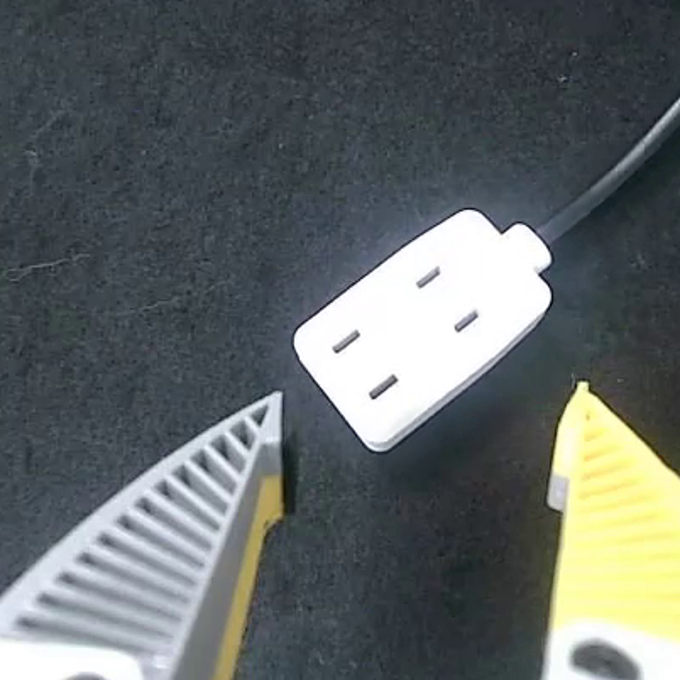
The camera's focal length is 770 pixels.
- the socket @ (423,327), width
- It measures about 30 millimeters.
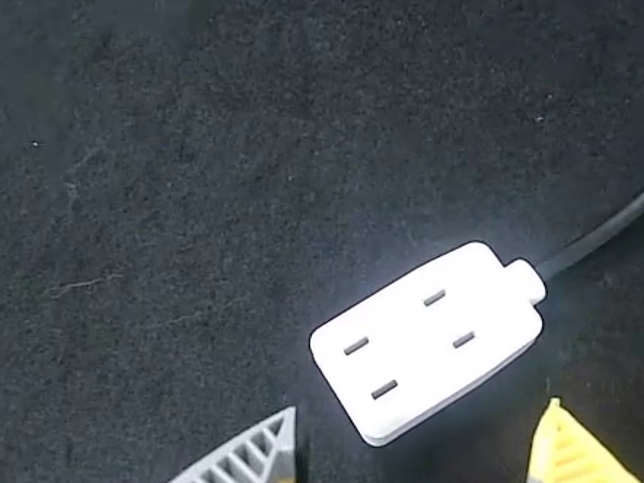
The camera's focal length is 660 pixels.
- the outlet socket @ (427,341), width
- It measures about 30 millimeters.
